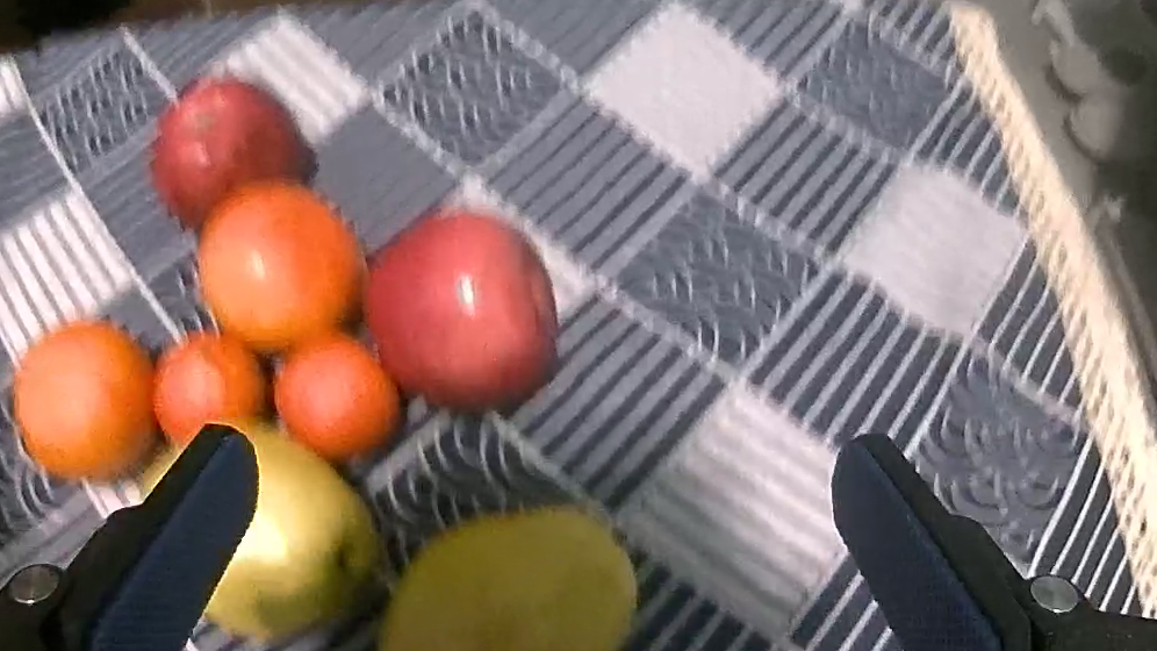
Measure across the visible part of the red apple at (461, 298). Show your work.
Real span ≈ 6.6 cm
Edges: (461, 212), (461, 409)
Apparent span = 409 - 212 = 197 px
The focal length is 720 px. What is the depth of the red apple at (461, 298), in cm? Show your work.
Depth = focal length × real span / apparent span = 720 × 6.6 / 197 = 24.1 cm
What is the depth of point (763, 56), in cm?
35.3
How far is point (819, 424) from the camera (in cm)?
25.9
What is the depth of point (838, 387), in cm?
26.6
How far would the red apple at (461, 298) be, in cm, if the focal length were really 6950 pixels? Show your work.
Depth = focal length × real span / apparent span = 6950 × 6.6 / 197 = 232.8 cm
